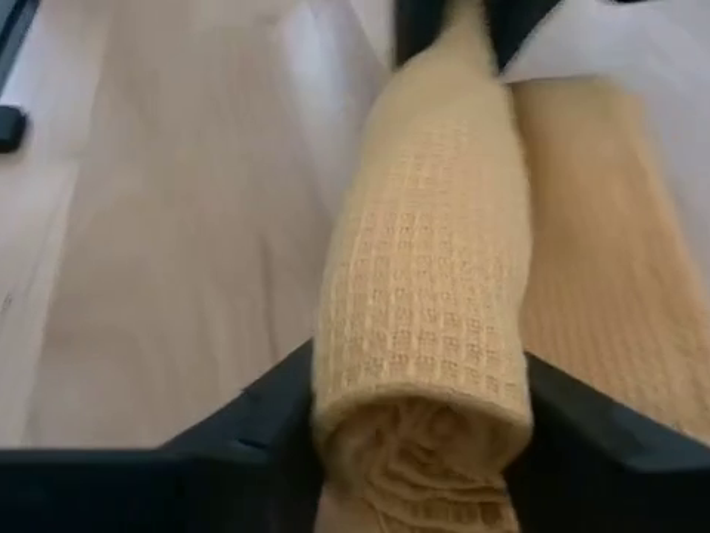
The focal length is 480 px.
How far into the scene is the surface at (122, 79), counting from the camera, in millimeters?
238 millimeters
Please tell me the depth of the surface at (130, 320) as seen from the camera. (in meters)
0.151 meters
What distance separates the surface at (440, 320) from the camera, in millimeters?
75 millimeters
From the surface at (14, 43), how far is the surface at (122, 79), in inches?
3.0 inches
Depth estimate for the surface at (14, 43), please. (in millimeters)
260 millimeters
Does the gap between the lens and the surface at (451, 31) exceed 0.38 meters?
nope
